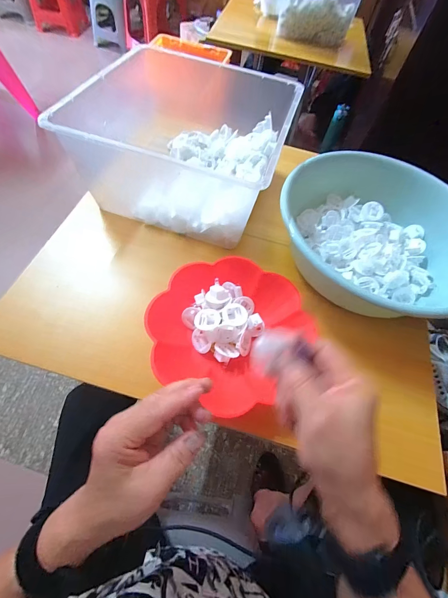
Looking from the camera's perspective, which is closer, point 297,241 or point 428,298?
point 297,241

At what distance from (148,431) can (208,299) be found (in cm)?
19.4

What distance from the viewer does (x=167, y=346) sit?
34.0cm

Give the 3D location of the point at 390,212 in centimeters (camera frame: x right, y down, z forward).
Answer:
(30.8, -16.0, 51.0)

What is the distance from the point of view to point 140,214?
0.454 metres

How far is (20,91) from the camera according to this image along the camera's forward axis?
154.3cm

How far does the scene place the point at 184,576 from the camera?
25.3cm

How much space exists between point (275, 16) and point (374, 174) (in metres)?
1.117

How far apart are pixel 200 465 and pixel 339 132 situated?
1.613 m

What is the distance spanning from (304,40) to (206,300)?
1.240 metres

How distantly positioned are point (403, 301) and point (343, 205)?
0.635 ft

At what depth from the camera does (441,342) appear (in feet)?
2.887

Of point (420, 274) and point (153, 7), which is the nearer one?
point (420, 274)

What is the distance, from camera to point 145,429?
0.687ft

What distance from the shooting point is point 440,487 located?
1.060 ft

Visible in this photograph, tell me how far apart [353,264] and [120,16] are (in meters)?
2.527

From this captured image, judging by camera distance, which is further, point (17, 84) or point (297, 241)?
point (17, 84)

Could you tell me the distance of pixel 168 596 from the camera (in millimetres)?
229

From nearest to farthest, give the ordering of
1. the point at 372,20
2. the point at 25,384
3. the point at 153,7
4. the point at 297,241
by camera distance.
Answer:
the point at 297,241
the point at 25,384
the point at 372,20
the point at 153,7

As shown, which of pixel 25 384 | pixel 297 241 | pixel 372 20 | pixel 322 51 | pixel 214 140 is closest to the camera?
pixel 297 241

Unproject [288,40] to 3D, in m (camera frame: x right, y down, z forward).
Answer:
(0.249, -1.000, 1.069)

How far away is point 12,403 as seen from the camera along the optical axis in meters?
0.788

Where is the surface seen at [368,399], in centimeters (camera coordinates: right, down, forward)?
(10.4, 7.3, 20.0)
